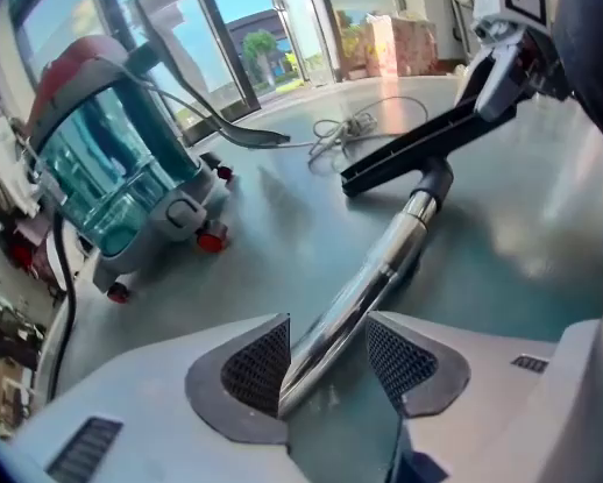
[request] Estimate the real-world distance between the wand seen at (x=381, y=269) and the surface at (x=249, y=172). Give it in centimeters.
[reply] 43.4 centimeters.
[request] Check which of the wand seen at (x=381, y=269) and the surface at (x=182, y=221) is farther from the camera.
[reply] The surface at (x=182, y=221).
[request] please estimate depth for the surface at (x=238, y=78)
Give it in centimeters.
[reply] 106.6 centimeters.
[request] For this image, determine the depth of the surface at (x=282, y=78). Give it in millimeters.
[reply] 1921 millimeters.
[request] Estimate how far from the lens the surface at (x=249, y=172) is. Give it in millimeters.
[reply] 457 millimeters.
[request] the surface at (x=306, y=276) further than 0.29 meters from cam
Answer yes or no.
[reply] No.
